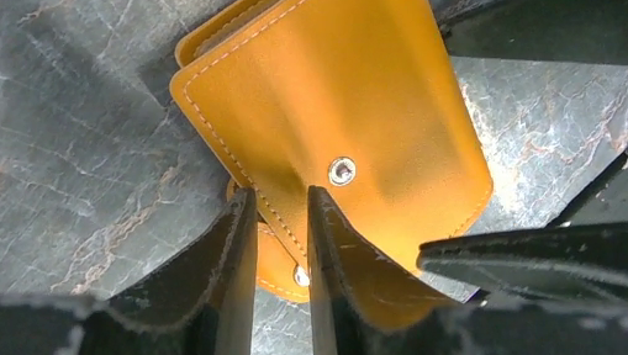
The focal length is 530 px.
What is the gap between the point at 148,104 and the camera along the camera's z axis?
0.141 meters

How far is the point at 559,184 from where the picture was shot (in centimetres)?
24.4

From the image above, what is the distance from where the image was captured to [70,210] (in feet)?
0.468

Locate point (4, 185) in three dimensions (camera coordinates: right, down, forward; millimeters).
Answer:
(-79, 2, 132)

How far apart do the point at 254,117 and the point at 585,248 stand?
0.265 ft

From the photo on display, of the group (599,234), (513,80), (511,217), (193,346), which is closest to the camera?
(193,346)

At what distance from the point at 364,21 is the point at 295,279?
0.079 m

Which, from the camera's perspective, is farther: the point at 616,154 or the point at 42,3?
the point at 616,154

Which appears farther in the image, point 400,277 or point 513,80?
point 513,80

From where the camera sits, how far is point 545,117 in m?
0.222

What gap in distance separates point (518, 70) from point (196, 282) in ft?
0.541

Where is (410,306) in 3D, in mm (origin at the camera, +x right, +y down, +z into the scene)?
(13, 17, 73)

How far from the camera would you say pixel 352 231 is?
0.362 feet

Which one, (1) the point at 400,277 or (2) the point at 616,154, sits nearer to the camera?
(1) the point at 400,277

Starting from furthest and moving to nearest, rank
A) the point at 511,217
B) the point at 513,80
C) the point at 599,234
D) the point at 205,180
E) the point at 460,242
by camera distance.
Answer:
the point at 511,217 > the point at 513,80 > the point at 205,180 > the point at 460,242 > the point at 599,234

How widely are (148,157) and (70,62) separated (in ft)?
0.109

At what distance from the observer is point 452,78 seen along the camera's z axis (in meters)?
0.165

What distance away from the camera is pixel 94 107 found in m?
0.135

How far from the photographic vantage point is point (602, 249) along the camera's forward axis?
111mm

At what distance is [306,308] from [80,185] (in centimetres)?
9.5

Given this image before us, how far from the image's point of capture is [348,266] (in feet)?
0.299

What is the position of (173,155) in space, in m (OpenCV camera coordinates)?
(-0.040, -0.006, 0.151)

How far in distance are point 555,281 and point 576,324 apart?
0.331ft
